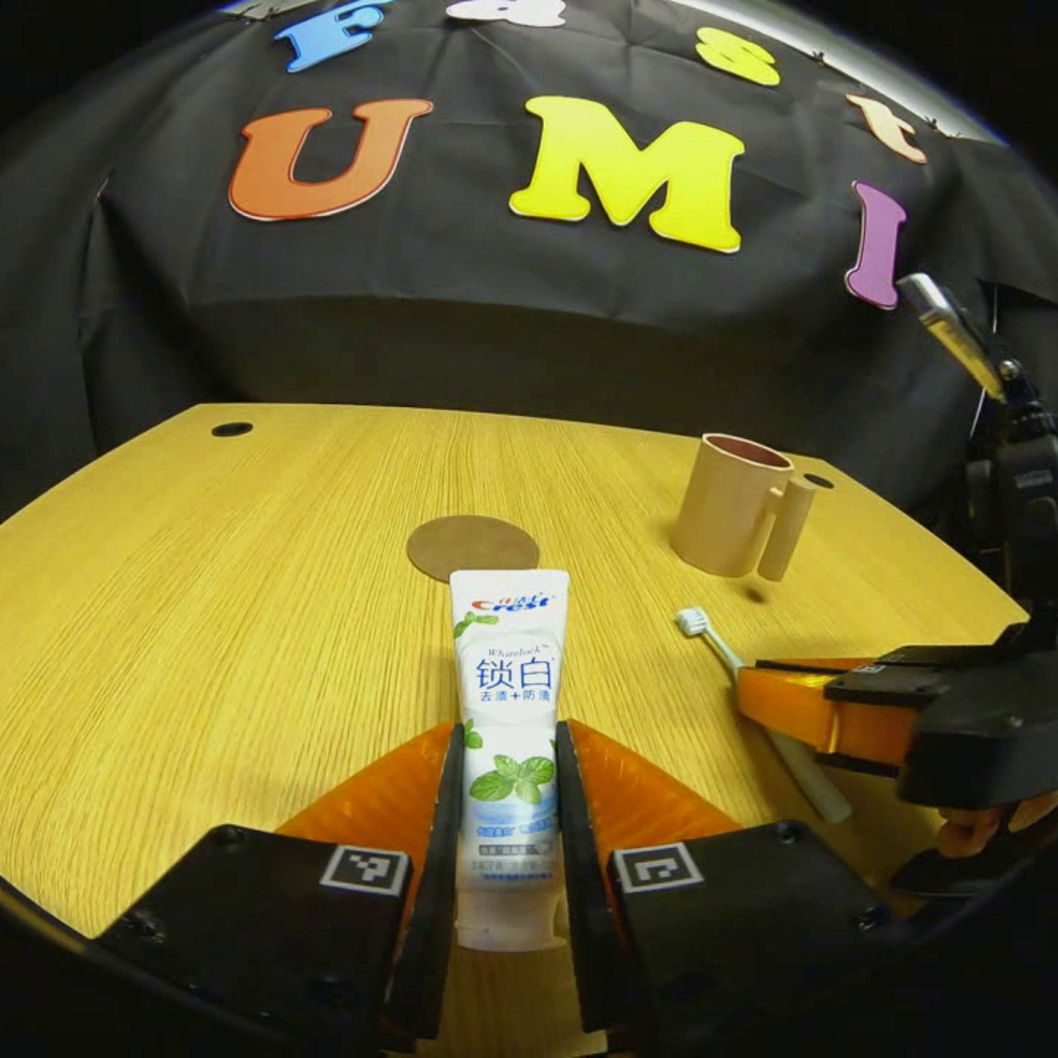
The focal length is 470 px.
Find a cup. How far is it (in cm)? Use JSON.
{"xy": [744, 501], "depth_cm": 28.3}
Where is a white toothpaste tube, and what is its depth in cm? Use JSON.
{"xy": [509, 600], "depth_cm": 14.3}
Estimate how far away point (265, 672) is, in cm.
19.2
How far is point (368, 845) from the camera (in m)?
0.076
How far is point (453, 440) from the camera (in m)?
0.524
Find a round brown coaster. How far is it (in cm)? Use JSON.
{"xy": [463, 541], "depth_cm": 32.6}
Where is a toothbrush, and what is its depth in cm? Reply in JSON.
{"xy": [691, 619], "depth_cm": 25.8}
